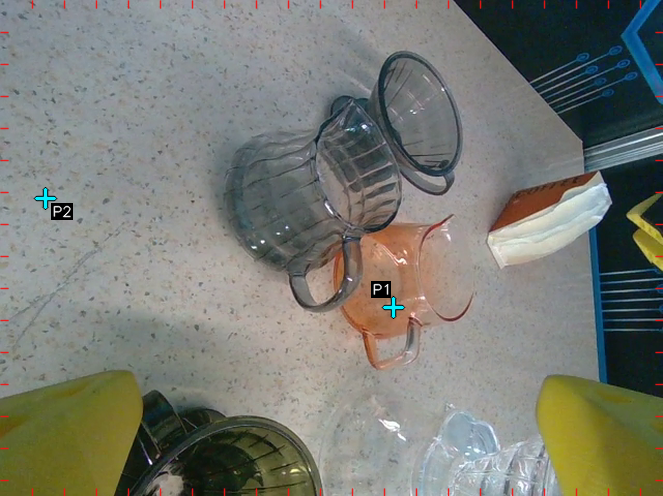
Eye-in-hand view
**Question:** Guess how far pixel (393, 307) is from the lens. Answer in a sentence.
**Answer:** Relative to the camera, pixel (393, 307) sits at a depth of 30cm.

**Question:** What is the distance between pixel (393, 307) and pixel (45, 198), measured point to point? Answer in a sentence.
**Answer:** Pixel (393, 307) and pixel (45, 198) are 23cm apart.

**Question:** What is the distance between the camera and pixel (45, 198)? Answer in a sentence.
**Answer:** From the viewpoint of this photo, pixel (45, 198) is 22cm away.

